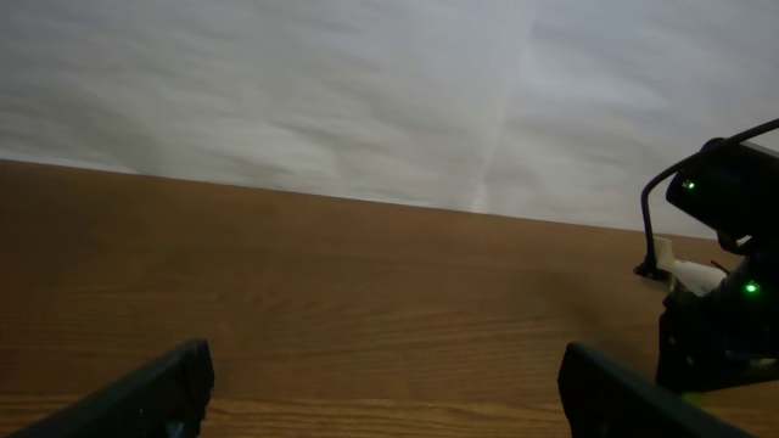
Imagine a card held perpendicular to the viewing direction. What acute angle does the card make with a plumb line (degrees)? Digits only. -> 27
